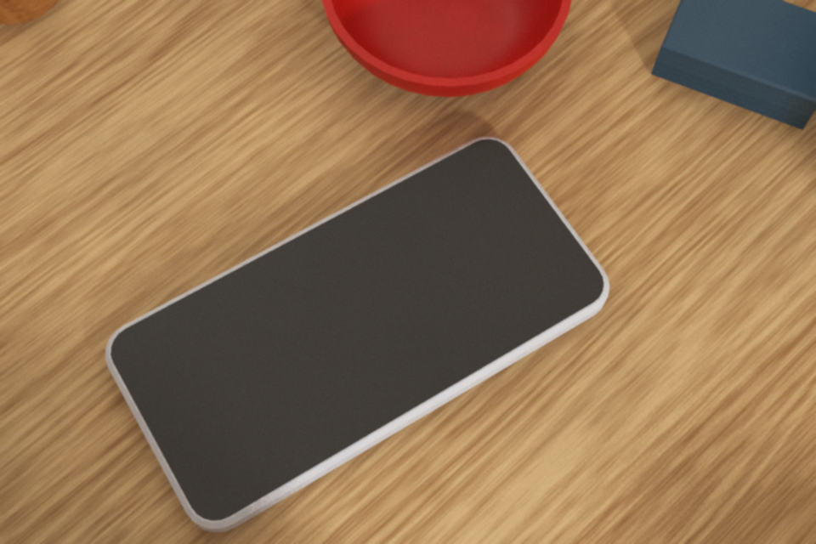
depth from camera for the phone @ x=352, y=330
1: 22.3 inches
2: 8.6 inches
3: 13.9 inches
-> 3
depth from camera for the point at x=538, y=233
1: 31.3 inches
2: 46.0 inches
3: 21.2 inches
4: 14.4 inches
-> 4
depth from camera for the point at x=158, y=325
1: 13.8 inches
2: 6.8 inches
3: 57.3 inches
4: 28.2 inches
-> 1
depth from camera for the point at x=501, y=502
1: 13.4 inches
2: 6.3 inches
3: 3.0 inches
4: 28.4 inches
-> 1
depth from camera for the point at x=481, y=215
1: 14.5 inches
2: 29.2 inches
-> 1
